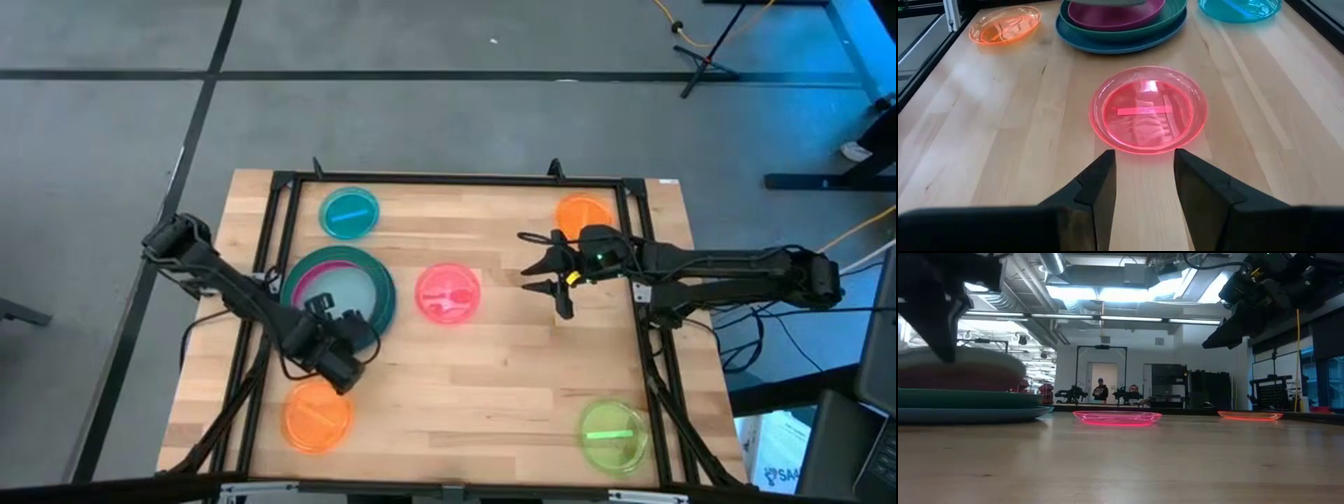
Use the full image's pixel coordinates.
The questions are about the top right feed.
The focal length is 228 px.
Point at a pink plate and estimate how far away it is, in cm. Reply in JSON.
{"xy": [1149, 119], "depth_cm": 30.7}
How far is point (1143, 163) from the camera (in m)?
0.269
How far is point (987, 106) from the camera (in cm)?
35.6
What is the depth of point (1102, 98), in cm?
34.0
